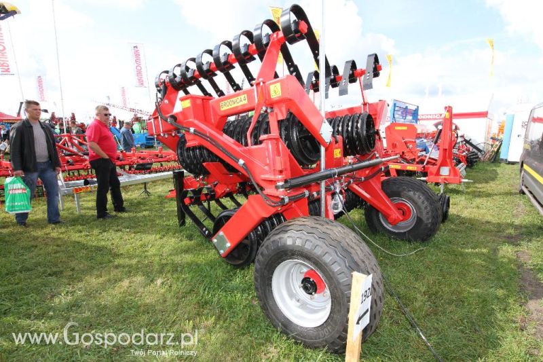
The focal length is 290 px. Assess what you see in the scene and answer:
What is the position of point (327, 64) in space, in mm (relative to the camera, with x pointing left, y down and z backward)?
(-650, -1355, -3416)

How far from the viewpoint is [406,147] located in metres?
8.25

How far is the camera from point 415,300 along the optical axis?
2.74 meters

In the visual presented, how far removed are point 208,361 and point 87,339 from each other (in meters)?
1.04

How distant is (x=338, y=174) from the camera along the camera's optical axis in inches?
110

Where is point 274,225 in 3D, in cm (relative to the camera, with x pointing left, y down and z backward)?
(-3, 47, -316)

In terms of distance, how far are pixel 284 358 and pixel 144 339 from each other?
3.64ft

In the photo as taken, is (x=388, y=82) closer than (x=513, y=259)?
No

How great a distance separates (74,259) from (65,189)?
2386mm

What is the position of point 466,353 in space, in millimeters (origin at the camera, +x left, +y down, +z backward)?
(-1423, 1257, -2146)

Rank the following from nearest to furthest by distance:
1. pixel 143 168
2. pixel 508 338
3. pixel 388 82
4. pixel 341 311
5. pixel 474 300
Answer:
1. pixel 341 311
2. pixel 508 338
3. pixel 474 300
4. pixel 143 168
5. pixel 388 82

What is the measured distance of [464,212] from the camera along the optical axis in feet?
18.4

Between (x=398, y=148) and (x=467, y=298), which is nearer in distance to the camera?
(x=467, y=298)

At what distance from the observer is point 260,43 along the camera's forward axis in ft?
9.16

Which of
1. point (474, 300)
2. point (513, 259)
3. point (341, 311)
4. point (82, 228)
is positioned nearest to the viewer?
point (341, 311)

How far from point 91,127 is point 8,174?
260 centimetres

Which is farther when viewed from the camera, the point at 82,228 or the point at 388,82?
the point at 388,82

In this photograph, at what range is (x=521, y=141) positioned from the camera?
14836mm

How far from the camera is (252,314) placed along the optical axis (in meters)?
2.56

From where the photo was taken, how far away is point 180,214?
4410mm

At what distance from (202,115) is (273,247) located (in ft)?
5.75

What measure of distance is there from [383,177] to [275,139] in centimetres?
243

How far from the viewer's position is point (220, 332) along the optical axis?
2.35m
